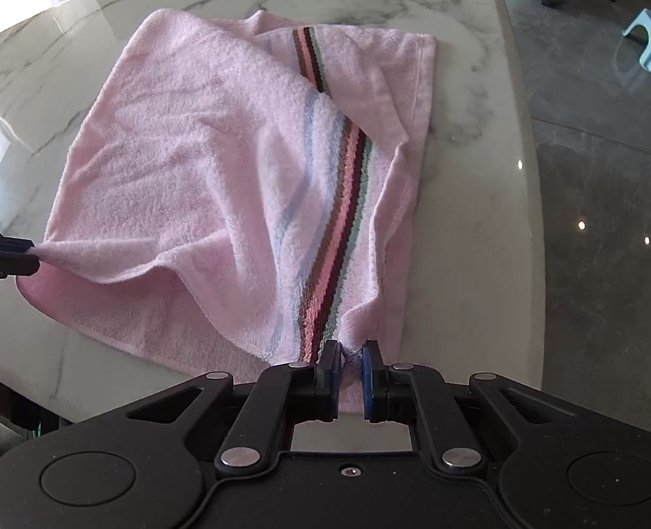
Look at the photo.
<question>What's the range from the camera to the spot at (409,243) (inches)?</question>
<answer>About 9.6 in.</answer>
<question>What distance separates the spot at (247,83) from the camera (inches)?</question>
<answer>About 11.0 in.</answer>
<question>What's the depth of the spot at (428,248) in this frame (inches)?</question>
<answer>About 9.6 in.</answer>
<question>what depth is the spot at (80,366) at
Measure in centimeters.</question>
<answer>About 24.8 cm.</answer>
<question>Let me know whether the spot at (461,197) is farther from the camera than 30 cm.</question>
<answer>No.</answer>
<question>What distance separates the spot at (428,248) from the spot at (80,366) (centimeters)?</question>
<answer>About 28.4 cm.</answer>
